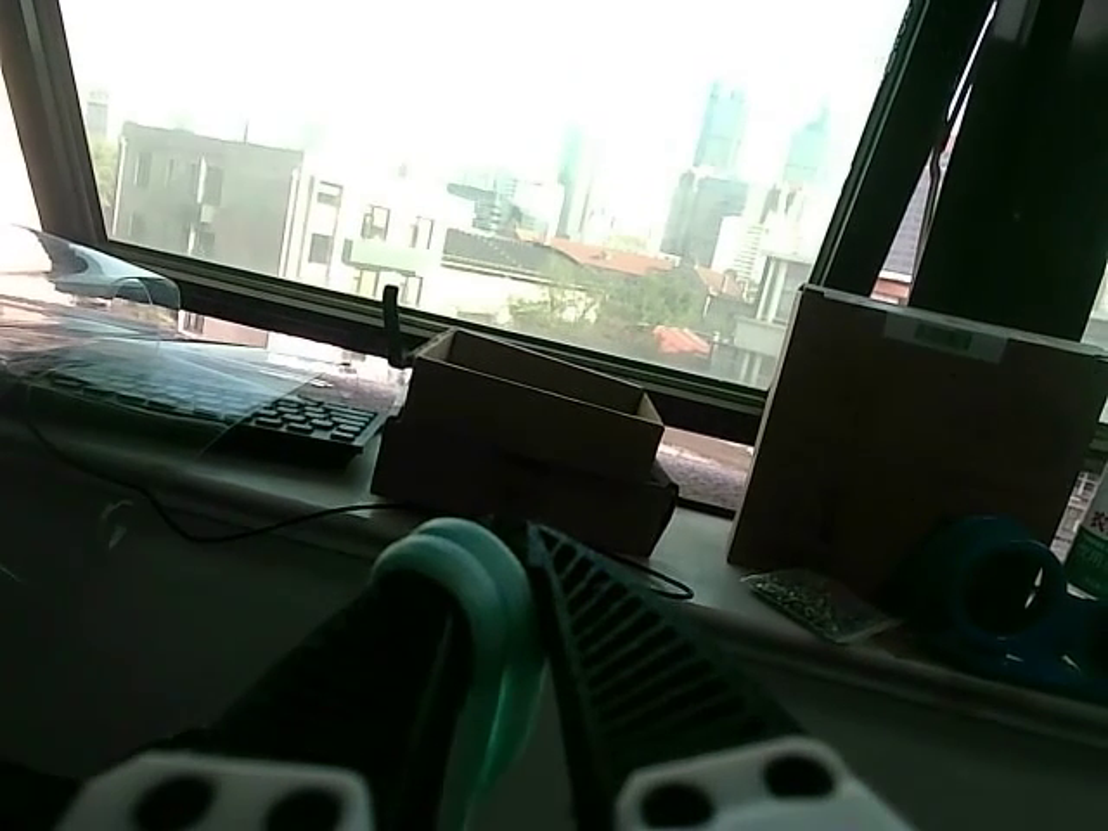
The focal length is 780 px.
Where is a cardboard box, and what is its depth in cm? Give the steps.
Location: (913, 419)
Edge pixels: (764, 418), (1066, 494)
Apparent span = √((1066 - 764)² + (494 - 418)²) = 311 px
Physical span ≈ 20.2 cm
Depth = focal length × physical span / apparent span = 780 × 20.2 / 311 = 50.7 cm
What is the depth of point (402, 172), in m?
0.932
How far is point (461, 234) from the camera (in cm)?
94.5
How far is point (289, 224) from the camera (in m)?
0.970
